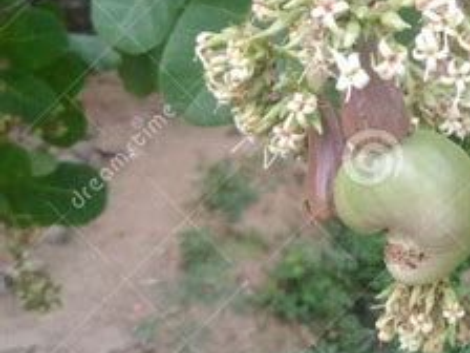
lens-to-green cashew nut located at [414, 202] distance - 39.2 cm
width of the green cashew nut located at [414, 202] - 2.7 cm
